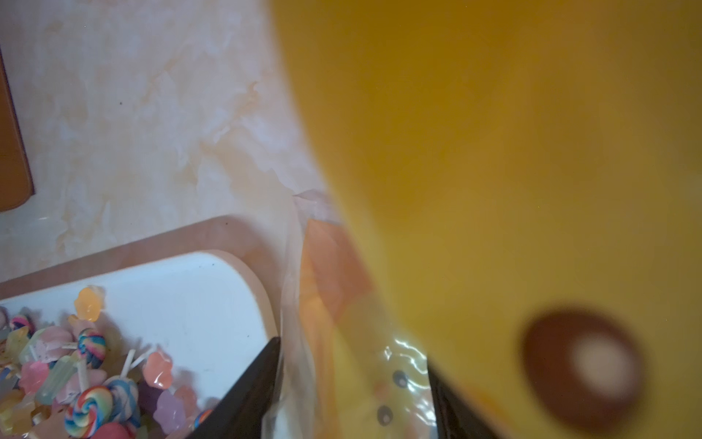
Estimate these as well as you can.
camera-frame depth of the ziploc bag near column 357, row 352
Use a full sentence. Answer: In camera coordinates, the ziploc bag near column 357, row 352 has a depth of 4 in.
